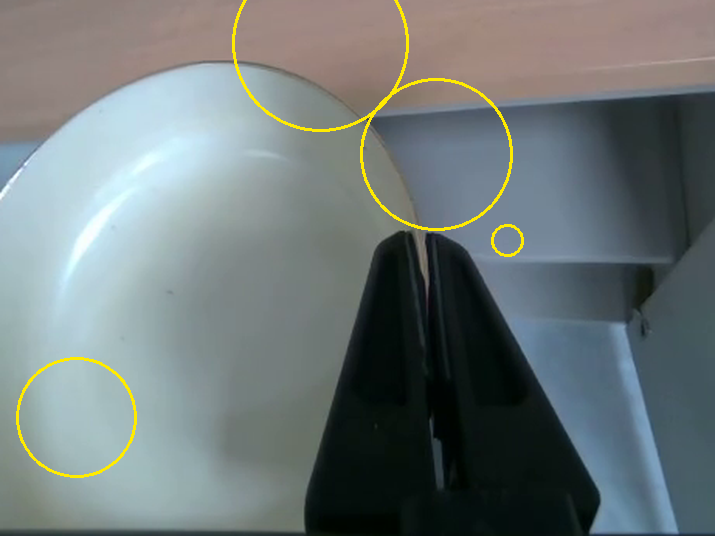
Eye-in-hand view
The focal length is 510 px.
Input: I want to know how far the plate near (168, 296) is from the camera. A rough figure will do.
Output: 16 cm
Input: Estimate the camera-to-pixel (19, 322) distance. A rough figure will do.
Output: 15 cm
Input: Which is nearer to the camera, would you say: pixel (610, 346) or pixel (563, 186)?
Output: pixel (563, 186)
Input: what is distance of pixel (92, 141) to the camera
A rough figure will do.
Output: 16 cm
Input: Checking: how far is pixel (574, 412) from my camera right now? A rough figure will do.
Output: 86 cm
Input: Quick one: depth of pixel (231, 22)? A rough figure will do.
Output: 29 cm
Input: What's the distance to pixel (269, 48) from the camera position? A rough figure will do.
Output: 28 cm
